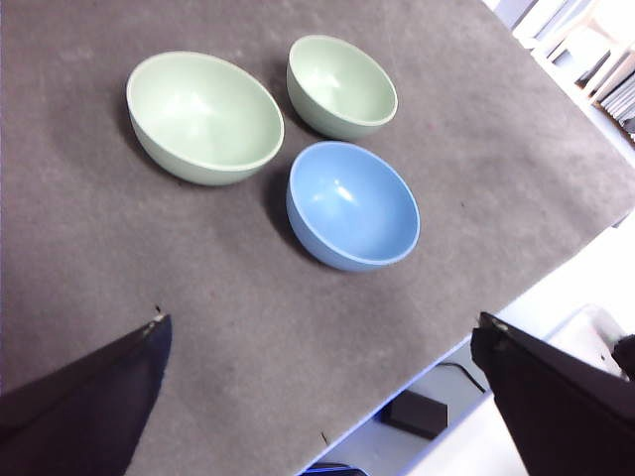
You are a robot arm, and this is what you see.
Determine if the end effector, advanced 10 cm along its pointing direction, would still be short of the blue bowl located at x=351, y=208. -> Yes.
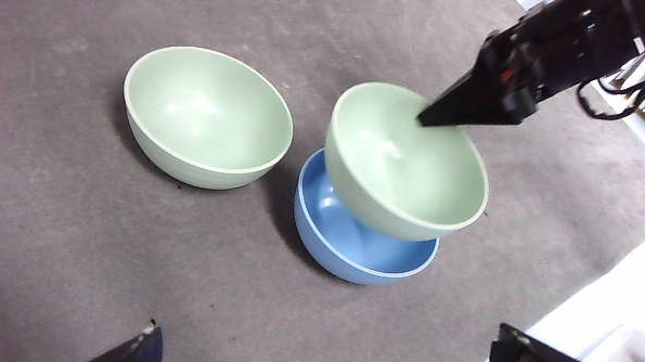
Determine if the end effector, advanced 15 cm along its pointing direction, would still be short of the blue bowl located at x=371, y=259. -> Yes.
